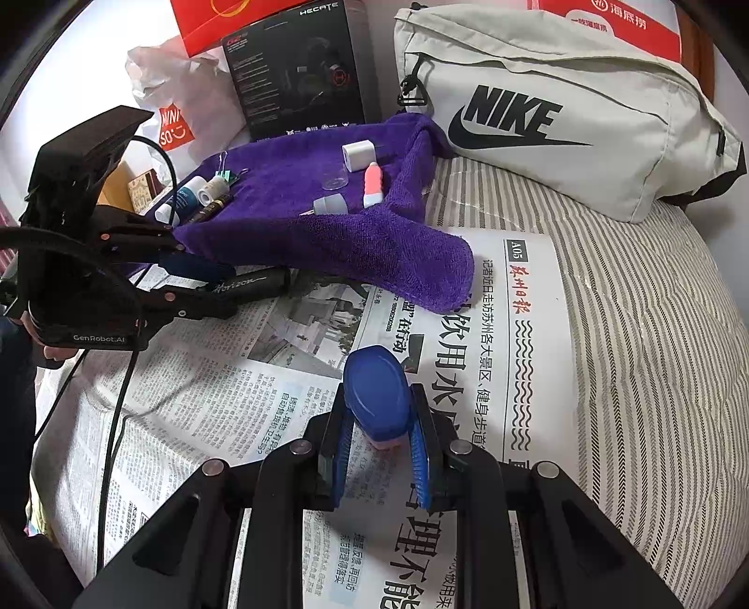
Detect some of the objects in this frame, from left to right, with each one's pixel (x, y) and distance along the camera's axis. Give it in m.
- white plastic cap: [369, 200]; 0.207 m
- purple towel: [388, 245]; 0.153 m
- newspaper: [499, 365]; 0.130 m

